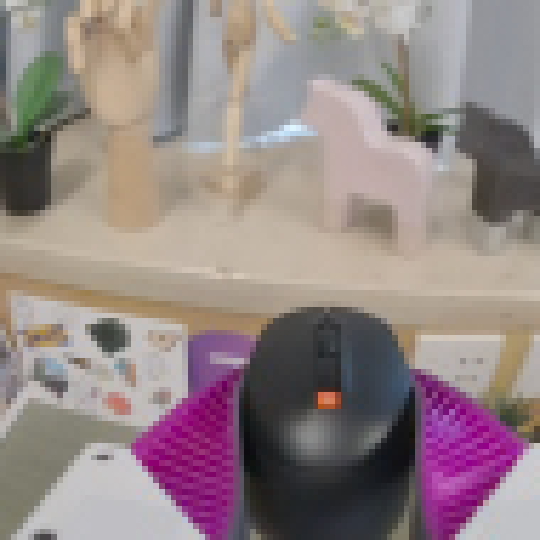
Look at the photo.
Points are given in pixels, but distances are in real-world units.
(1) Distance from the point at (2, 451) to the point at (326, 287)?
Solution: 41.8 centimetres
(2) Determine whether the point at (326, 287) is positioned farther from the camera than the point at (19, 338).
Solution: No
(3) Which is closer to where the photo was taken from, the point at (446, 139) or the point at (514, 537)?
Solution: The point at (514, 537)
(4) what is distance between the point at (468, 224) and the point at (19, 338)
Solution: 52.8 centimetres
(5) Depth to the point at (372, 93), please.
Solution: 61.7 centimetres
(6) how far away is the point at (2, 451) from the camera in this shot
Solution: 48.6 centimetres
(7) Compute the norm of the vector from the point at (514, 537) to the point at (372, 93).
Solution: 62.0 centimetres
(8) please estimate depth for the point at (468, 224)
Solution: 51.3 centimetres
